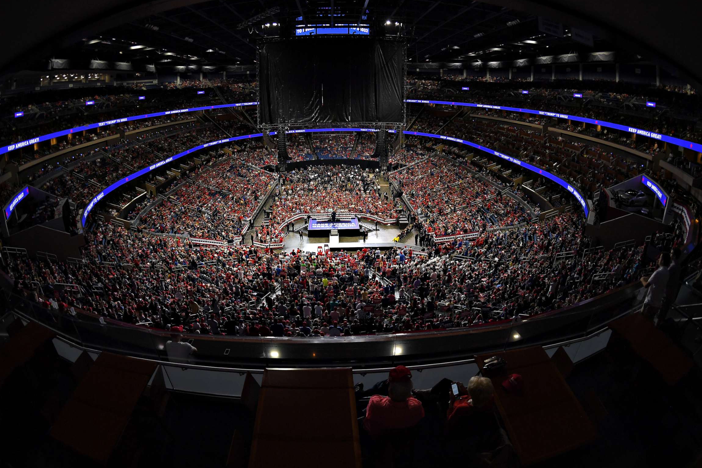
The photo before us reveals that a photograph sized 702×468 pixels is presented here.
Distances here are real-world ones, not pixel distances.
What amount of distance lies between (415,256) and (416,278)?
6429 millimetres

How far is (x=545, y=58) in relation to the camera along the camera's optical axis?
113 ft

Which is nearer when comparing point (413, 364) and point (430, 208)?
point (413, 364)

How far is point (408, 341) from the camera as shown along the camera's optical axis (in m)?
4.42

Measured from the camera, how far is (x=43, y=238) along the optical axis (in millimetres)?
17839

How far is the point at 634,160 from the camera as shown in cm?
2332

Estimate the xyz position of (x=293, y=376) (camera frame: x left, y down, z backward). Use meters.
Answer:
(0.49, 1.22, -3.25)

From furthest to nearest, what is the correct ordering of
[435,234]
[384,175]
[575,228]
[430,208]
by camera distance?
[384,175]
[430,208]
[435,234]
[575,228]

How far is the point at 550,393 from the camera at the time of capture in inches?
128

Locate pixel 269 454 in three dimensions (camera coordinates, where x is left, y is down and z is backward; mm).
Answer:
(573, 1556, -2677)

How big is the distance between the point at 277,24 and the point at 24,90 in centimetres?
2628

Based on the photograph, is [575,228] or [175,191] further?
[175,191]

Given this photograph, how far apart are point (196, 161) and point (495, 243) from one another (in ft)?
103

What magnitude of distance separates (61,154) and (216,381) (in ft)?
96.9

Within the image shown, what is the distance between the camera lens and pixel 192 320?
10.4 m

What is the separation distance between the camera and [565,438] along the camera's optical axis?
2.97 meters

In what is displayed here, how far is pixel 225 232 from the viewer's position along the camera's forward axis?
27208 mm

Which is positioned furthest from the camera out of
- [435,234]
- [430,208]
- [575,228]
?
[430,208]

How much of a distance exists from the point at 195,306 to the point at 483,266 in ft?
40.5

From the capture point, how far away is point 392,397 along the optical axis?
312 centimetres

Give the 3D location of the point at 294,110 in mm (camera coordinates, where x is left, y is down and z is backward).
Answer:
(2582, -5631, -17183)

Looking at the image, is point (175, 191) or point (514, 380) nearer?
point (514, 380)

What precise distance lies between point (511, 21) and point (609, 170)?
453 inches
